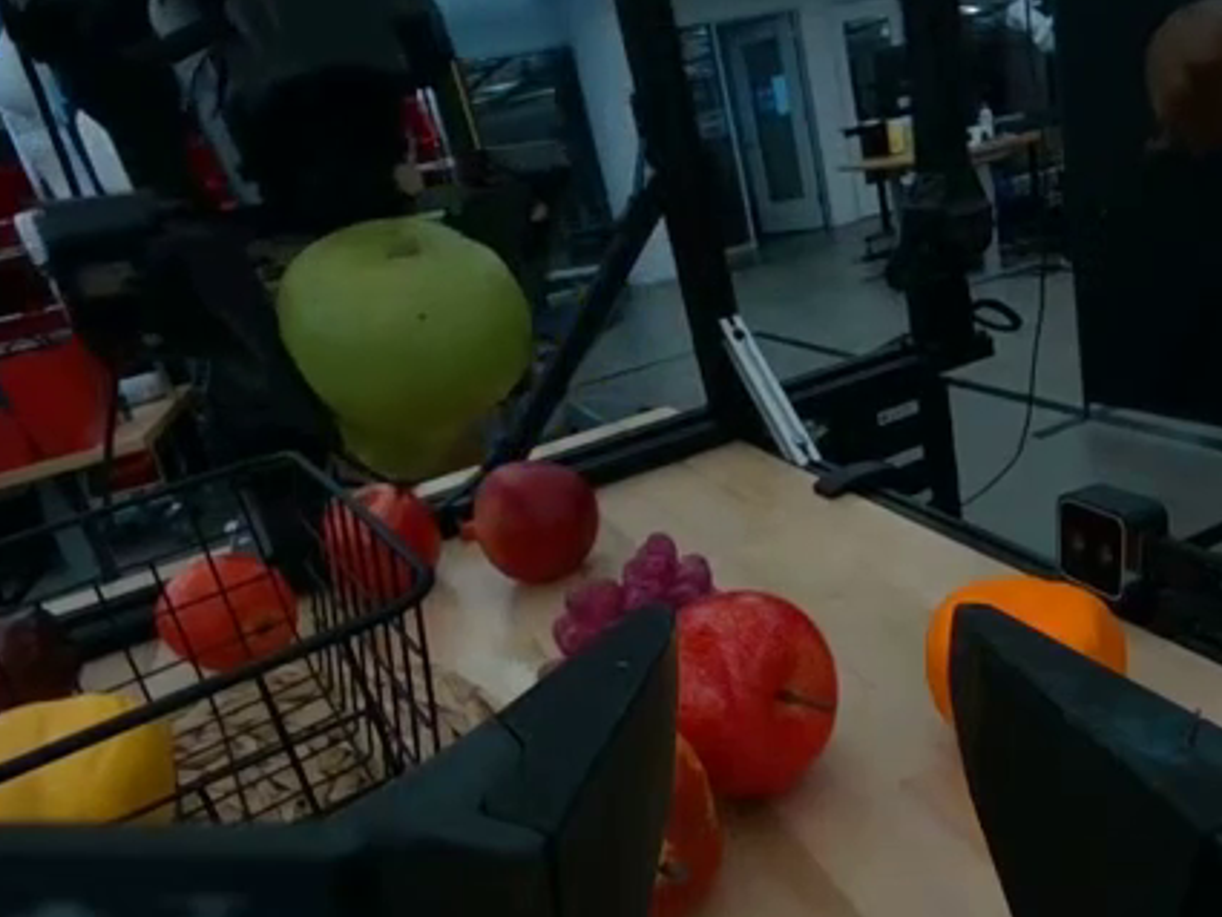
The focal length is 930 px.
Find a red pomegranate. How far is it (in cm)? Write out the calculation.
Pixel: (530, 524)
Opposite edges: (479, 492), (592, 548)
Apparent size = sqrt((592 - 479)**2 + (548 - 492)**2) = 126 px
Real size ~ 8.3 cm
Depth = focal length * real size / apparent size = 930 * 8.3 / 126 = 61.3 cm
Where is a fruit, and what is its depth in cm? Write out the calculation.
Pixel: (760, 688)
Opposite edges: (755, 592), (761, 796)
Apparent size = sqrt((761 - 755)**2 + (796 - 592)**2) = 204 px
Real size ~ 8.0 cm
Depth = focal length * real size / apparent size = 930 * 8.0 / 204 = 36.5 cm
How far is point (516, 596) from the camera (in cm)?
62.7
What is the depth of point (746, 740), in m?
0.354
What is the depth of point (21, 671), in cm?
56.8
